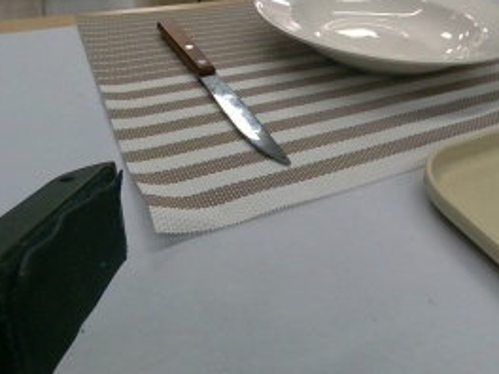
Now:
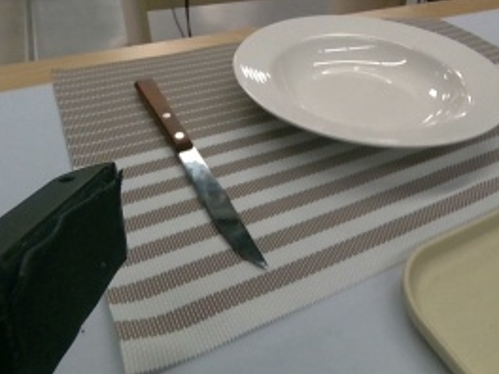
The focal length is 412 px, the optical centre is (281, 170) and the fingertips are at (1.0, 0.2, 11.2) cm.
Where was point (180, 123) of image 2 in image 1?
[202, 53]
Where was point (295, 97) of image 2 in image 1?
[315, 34]
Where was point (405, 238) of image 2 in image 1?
[425, 149]
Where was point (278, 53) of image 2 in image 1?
[296, 0]
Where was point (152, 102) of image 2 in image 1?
[174, 37]
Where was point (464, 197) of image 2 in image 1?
[482, 120]
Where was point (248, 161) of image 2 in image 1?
[269, 87]
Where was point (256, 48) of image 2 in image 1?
out of view
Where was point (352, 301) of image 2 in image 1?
[375, 193]
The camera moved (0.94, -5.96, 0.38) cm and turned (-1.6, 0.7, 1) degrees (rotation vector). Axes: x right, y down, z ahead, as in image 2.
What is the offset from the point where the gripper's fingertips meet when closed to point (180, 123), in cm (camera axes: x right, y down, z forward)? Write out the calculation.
Match in image 1: (202, 53)
Lens distortion: small
Without the rotation = (202, 53) rotated by (1.6, -0.7, -1) degrees = (194, 42)
Parallax in y = 42 − 123 = -81 px
Pixels from centre = 42 − 170 = -128 px
Depth = (focal length × move down − pixels from centre × move ahead) / parallax = (412 × (-5.96) − (-128) × 0.38) / (-81) = (-2455.52 − (-48.64)) / (-81) = -2406.88 / (-81) = 29.7 cm
Right of the camera = (x − centre x) × depth / focal length = (180 − 281) × 29.7 / 412 = -7.3 cm
Down from the camera = (y − centre y) × depth / focal length = (123 − 170) × 29.7 / 412 = -3.4 cm
Offset = (right, down, depth) − fingertips = (-7.3, -3.4, 29.7) − (1.0, 0.2, 11.2) = (-8.3, -3.6, 18.5) cm
Between the fingers? no
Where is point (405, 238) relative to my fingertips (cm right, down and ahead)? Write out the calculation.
Match in image 1: (425, 149)
Lens distortion: small
Without the rotation = (425, 149) rotated by (1.6, -0.7, -1) degrees = (419, 135)
Parallax in y = 135 − 238 = -103 px
Pixels from centre = 135 − 170 = -35 px
Depth = (focal length × move down − pixels from centre × move ahead) / parallax = (412 × (-5.96) − (-35) × 0.38) / (-103) = (-2455.52 − (-13.3)) / (-103) = -2442.22 / (-103) = 23.7 cm
Right of the camera = (x − centre x) × depth / focal length = (405 − 281) × 23.7 / 412 = 7.1 cm
Down from the camera = (y − centre y) × depth / focal length = (238 − 170) × 23.7 / 412 = 3.9 cm
Offset = (right, down, depth) − fingertips = (7.1, 3.9, 23.7) − (1.0, 0.2, 11.2) = (6.1, 3.7, 12.5) cm
Between the fingers? no
